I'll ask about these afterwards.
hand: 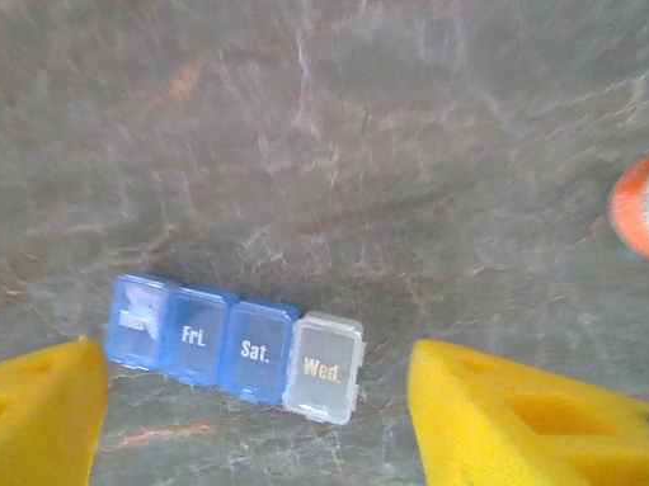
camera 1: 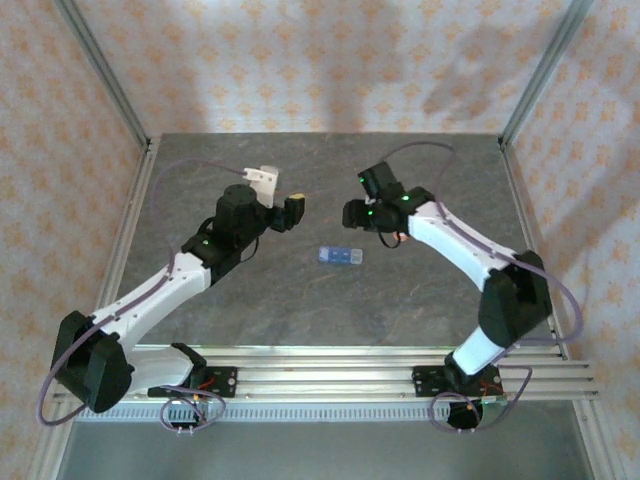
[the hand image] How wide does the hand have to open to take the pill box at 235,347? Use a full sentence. The real width of the pill box at 235,347 is roughly 26 mm.
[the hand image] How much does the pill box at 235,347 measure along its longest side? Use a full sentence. Based on the photo, the length of the pill box at 235,347 is estimated at 42 mm.
